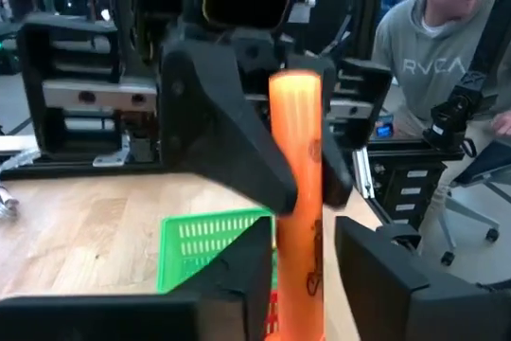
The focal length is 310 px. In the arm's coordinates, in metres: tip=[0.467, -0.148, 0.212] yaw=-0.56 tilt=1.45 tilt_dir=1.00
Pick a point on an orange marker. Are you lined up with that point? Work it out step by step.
Orange marker: at (300, 227)
Where the gripper would land if lowered straight down: (300, 227)
Offset right in the image ~ -0.001 m
Offset up in the image ~ -0.008 m
Image right, in the arm's axes = (cos(yaw), sin(yaw)) = (cos(-0.56), sin(-0.56)) = (0.847, -0.531)
Image up, in the arm's axes = (-sin(yaw), cos(yaw)) = (0.531, 0.847)
Move = offset right * image right + offset up * image up = -0.001 * (0.847, -0.531) + (-0.008) * (0.531, 0.847) = (-0.005, -0.006) m
New position = tip + move = (0.467, -0.148) + (-0.005, -0.006) = (0.462, -0.154) m
Length of the move = sqrt((-0.005)**2 + (-0.006)**2) = 0.008 m
Lined up (within 0.02 m)? 0.008 < 0.02, so yes
